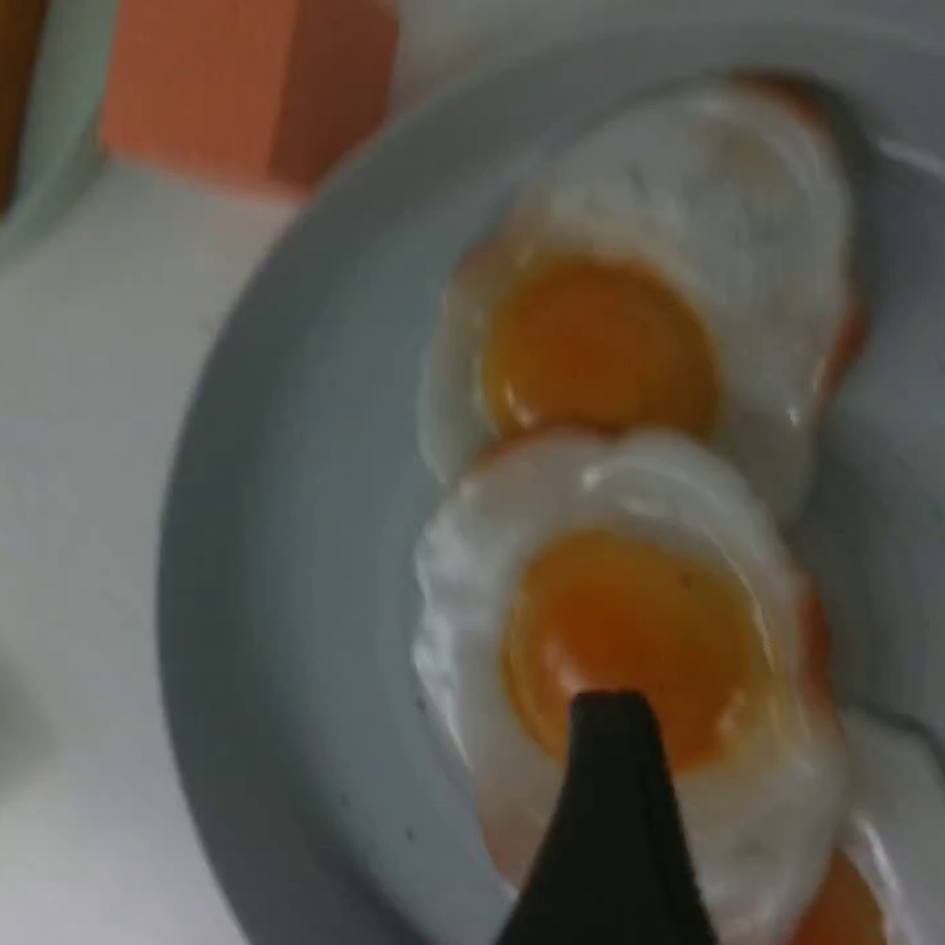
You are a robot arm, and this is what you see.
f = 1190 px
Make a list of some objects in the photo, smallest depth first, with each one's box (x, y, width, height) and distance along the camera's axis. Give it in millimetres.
- fried egg: [419, 79, 443, 441]; 190 mm
- fried egg: [415, 430, 433, 515]; 190 mm
- red block: [101, 0, 297, 194]; 194 mm

